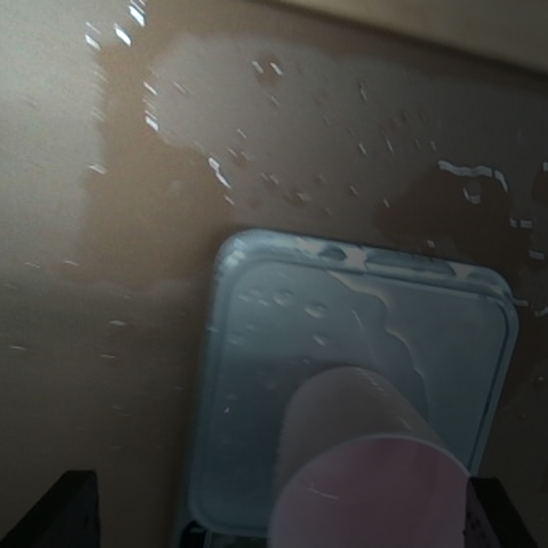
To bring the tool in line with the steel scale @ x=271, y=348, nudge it left.
